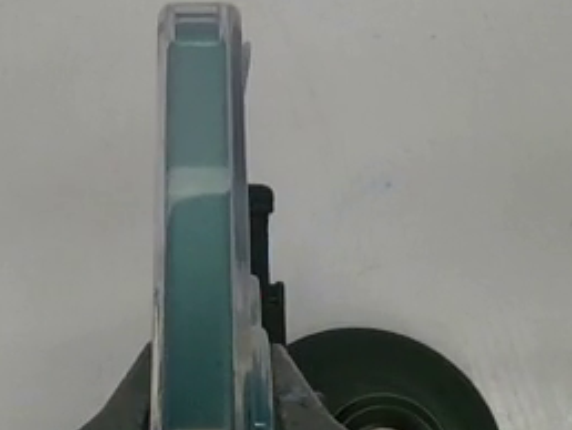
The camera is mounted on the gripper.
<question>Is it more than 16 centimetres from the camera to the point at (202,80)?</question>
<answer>No.</answer>
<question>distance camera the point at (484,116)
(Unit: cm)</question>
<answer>38.5 centimetres.</answer>
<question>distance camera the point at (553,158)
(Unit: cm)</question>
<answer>37.8 centimetres.</answer>
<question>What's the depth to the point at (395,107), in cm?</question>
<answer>38.7 centimetres.</answer>
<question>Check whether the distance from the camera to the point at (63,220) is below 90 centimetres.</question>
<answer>Yes.</answer>
